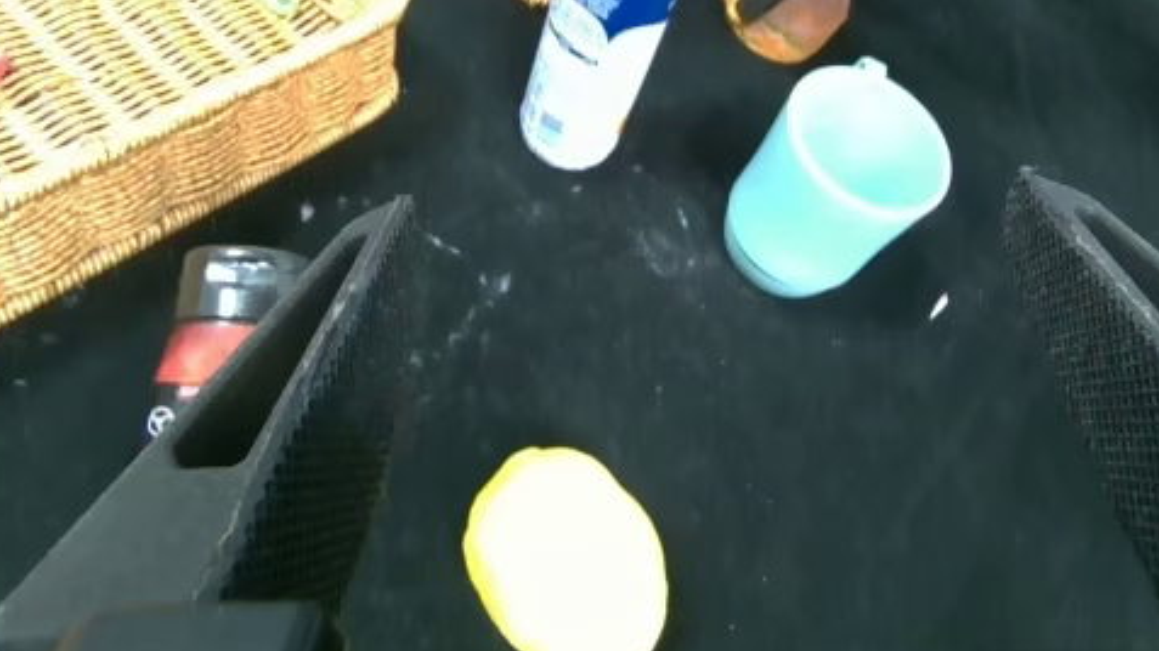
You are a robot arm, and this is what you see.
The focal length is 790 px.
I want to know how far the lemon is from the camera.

roughly 0.253 metres

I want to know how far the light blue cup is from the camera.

roughly 0.337 metres

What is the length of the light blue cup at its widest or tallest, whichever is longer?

roughly 0.114 metres

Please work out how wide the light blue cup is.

roughly 0.069 metres

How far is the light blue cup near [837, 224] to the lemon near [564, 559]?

roughly 0.175 metres

